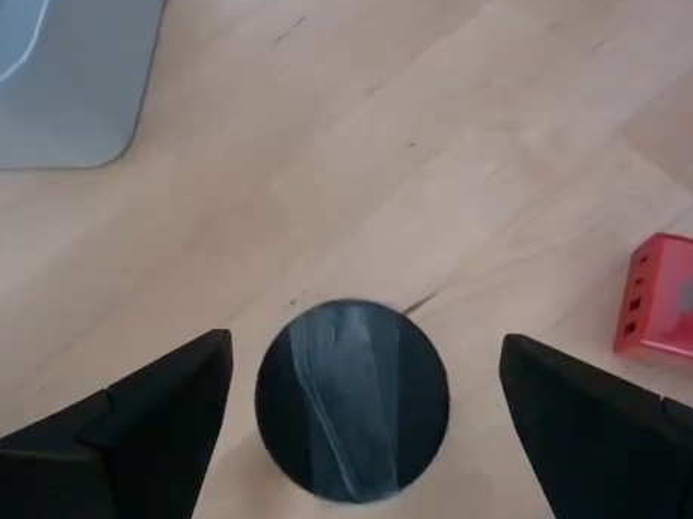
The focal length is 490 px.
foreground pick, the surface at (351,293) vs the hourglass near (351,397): The hourglass near (351,397).
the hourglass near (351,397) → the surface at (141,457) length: 5.6 cm.
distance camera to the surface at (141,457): 6.5 cm.
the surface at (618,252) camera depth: 21.4 cm.
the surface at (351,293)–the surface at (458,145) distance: 8.9 cm.
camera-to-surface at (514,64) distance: 24.8 cm.
